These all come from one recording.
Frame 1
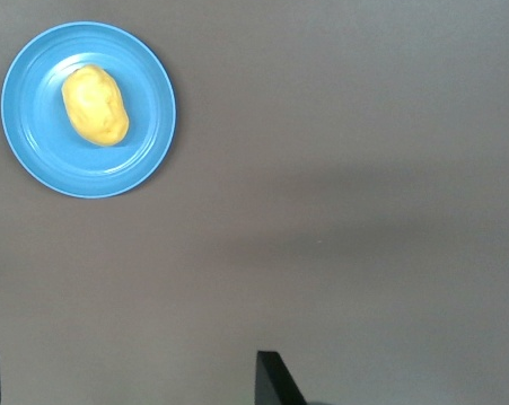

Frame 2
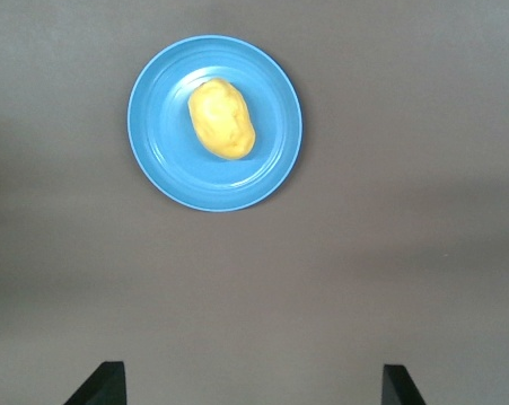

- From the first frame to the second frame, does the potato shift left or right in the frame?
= right
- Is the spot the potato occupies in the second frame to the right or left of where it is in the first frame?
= right
